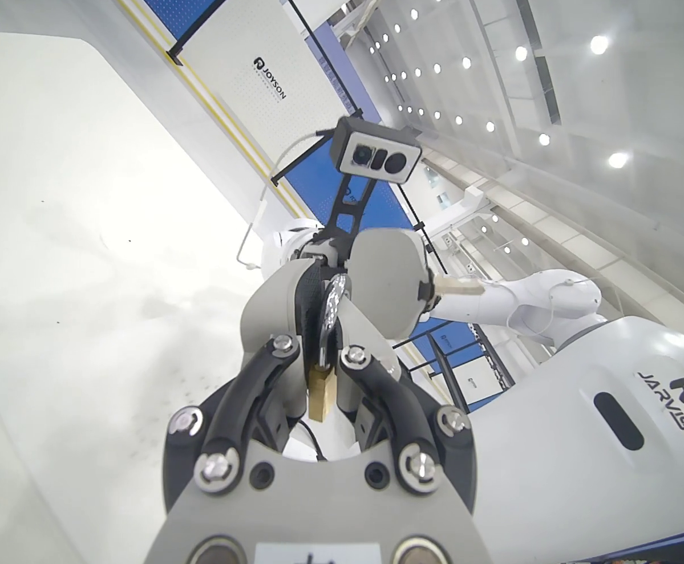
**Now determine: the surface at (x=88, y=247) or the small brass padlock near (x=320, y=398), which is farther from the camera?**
the surface at (x=88, y=247)

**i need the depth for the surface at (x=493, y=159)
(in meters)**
It's roughly 5.790 m from the lens.

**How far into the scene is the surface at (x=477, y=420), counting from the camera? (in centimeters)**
I'd estimate 45.0 cm.

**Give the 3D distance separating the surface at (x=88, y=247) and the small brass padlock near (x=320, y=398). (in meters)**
About 0.339 m apart.

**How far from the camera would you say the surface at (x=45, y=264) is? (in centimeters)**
Its depth is about 23.5 cm.

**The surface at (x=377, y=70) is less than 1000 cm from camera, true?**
Yes.

